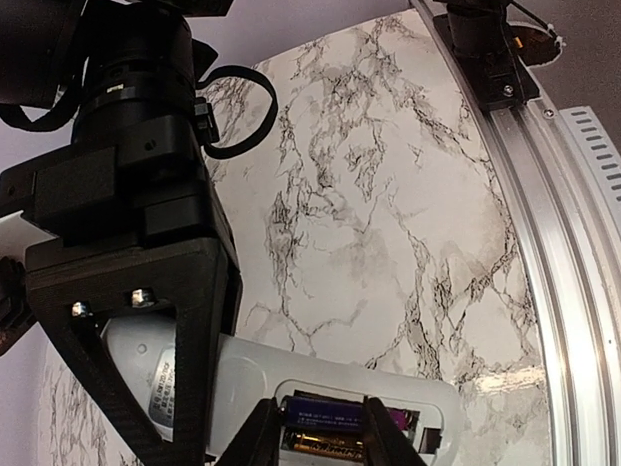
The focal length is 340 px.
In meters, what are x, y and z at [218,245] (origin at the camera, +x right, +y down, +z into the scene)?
(-0.026, 0.003, 0.092)

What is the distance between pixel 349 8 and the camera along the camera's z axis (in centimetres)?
46.2

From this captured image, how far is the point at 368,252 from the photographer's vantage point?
0.282 meters

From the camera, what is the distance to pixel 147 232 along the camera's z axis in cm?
8.2

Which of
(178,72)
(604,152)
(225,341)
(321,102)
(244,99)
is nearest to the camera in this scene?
(225,341)

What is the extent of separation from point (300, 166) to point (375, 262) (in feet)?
0.476

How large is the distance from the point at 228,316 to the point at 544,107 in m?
0.335

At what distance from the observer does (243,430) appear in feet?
0.238

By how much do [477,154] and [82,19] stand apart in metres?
0.304

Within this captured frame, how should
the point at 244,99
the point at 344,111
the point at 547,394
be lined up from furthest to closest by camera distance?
1. the point at 244,99
2. the point at 344,111
3. the point at 547,394

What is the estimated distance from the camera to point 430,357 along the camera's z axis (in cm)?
22.2

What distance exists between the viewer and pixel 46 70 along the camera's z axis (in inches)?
3.72

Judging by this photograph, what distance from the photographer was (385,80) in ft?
1.215

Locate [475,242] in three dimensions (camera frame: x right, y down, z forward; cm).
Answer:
(13.0, 0.7, 24.4)

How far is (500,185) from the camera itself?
254 mm

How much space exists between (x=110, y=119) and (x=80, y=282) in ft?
0.194

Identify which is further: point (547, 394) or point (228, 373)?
point (547, 394)

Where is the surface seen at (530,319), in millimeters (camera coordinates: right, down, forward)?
(156, 61, 200)

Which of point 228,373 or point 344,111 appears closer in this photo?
point 228,373

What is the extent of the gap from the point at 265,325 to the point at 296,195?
0.441ft

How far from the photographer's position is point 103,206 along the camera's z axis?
0.239 feet

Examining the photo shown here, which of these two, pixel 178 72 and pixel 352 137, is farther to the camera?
pixel 352 137
